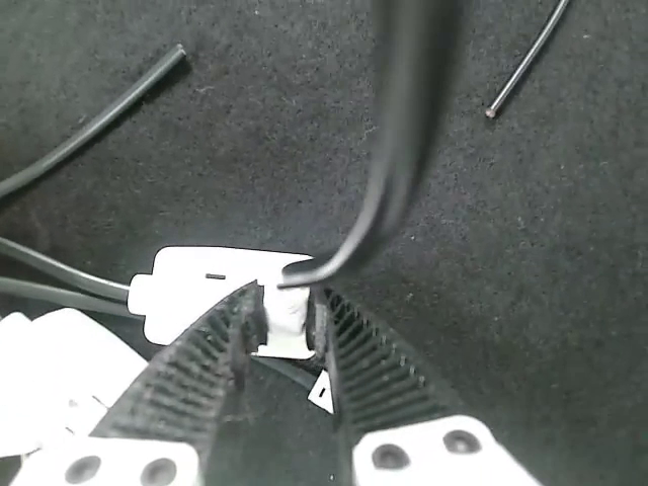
| distance camera to the spot at pixel x=630, y=446 | 14.7 cm. |
| distance camera to the spot at pixel x=557, y=152 | 14.9 cm. |
| distance camera to the spot at pixel x=310, y=115 | 14.9 cm. |
| distance camera to the spot at pixel x=252, y=81 | 14.9 cm. |
| distance camera to the spot at pixel x=488, y=418 | 14.7 cm. |
| distance camera to the spot at pixel x=480, y=317 | 14.8 cm. |
| the spot at pixel x=448, y=257 depth (from camera) | 14.8 cm. |
